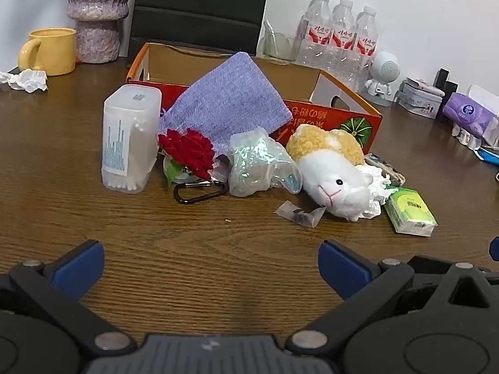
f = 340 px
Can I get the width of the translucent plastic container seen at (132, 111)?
4.9 centimeters
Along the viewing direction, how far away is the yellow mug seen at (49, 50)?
53.9 centimeters
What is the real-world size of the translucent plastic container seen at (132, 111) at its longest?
10.2 centimeters
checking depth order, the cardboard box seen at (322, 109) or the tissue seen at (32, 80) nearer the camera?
The cardboard box
